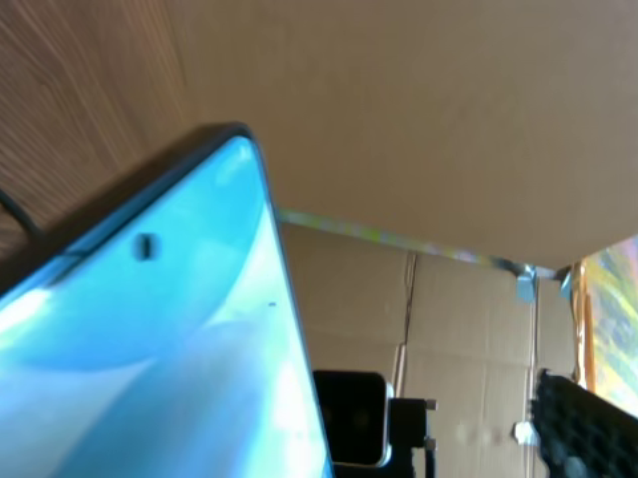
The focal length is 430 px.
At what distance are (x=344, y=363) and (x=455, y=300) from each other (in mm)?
293

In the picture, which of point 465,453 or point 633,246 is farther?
point 633,246

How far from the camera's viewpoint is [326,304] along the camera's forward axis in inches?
36.63

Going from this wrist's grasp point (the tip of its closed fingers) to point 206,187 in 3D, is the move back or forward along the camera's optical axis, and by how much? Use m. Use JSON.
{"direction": "back", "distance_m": 0.031}

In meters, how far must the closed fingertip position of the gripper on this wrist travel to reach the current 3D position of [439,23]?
0.392

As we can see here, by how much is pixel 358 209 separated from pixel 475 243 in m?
0.270

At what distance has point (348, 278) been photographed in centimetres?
95.5

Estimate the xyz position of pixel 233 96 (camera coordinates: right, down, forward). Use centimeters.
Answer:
(-10.7, -18.1, 55.7)

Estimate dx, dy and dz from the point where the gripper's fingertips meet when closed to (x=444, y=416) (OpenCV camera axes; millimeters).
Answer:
(260, 343, 800)

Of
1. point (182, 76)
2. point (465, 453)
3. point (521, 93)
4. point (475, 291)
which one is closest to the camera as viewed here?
point (521, 93)

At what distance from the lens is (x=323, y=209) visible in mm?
856

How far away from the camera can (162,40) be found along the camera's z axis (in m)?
0.439

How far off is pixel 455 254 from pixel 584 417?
0.968 meters

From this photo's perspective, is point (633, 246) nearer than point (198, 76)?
No

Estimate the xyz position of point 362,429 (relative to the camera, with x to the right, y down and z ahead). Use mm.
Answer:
(20, 89, 199)

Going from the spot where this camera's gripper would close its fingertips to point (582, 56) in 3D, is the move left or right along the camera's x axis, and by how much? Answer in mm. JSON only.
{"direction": "right", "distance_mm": 250}

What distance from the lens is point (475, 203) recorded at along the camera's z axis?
2.364 feet

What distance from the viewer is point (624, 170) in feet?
1.814

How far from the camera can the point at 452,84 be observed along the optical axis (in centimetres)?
46.6

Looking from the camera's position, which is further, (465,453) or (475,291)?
(475,291)

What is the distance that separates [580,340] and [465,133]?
73.1 centimetres

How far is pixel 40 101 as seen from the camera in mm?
272

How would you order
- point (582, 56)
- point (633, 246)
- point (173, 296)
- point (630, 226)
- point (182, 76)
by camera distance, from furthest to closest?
point (633, 246), point (630, 226), point (182, 76), point (582, 56), point (173, 296)

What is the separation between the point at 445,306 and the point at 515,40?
0.671 metres

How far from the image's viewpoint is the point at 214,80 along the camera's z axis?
0.533 m

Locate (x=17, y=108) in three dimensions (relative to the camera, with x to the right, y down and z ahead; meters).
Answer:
(-0.167, -0.073, 0.254)

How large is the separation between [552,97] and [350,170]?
0.317 metres
